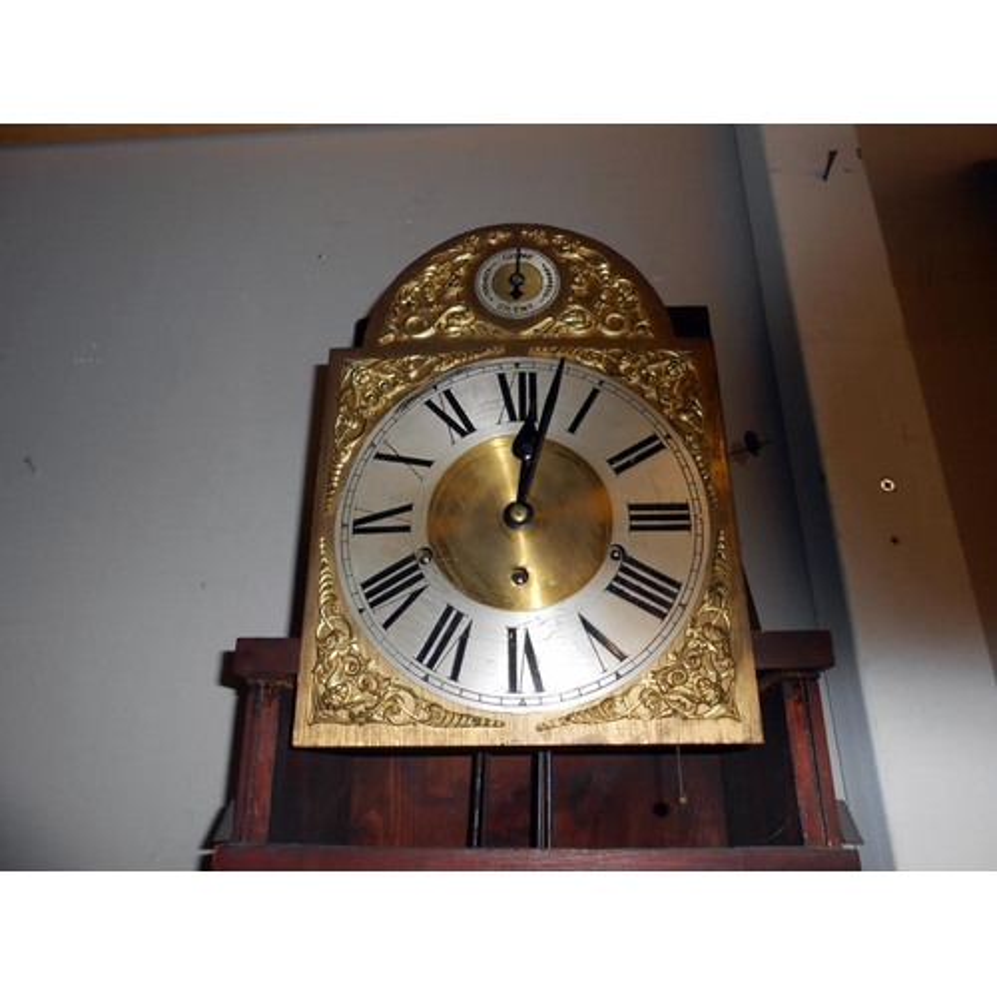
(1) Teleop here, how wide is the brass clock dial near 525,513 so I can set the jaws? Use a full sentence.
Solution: The estimated width of the brass clock dial near 525,513 is 10.6 in.
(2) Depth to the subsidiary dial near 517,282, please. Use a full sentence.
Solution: Relative to the camera, the subsidiary dial near 517,282 sits at a depth of 38.0 in.
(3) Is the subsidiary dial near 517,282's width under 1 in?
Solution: no
